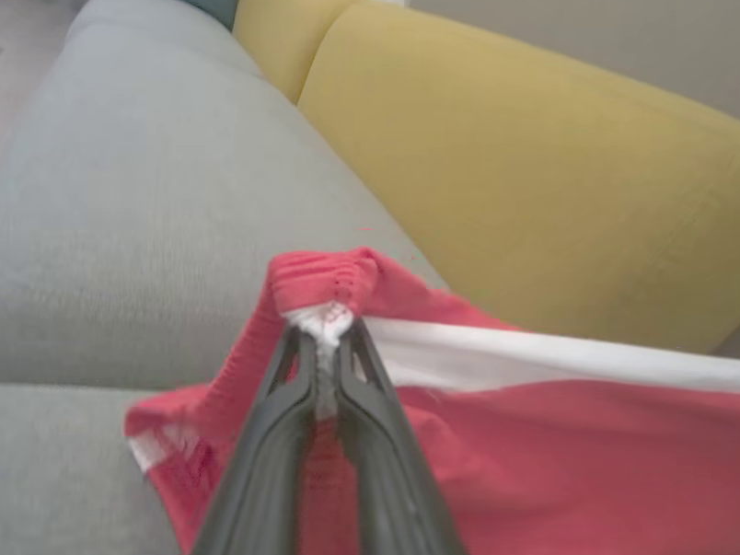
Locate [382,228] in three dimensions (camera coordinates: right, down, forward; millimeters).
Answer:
(17, -72, 673)

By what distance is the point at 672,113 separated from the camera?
0.535m

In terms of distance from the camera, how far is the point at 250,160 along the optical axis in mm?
600

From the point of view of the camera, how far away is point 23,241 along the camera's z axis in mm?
314

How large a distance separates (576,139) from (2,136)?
4.261ft

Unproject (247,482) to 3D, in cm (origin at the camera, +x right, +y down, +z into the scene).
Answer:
(-1.7, 2.9, 6.2)

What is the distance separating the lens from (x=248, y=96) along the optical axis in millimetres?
954

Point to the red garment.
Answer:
[608,479]

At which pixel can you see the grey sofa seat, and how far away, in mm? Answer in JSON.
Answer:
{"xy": [131, 175], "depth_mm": 433}

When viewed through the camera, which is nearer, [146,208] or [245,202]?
[146,208]

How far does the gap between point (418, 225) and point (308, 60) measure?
843 millimetres

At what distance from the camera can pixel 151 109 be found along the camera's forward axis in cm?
61.3

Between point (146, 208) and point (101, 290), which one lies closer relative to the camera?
point (101, 290)

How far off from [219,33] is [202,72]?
927 millimetres

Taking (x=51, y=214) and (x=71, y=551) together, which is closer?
(x=71, y=551)

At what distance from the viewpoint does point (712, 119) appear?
519 millimetres

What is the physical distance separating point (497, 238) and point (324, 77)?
2.604 ft

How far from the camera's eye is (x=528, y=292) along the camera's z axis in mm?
586

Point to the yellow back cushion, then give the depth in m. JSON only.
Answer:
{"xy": [536, 165], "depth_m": 0.618}

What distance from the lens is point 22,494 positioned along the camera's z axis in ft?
0.513
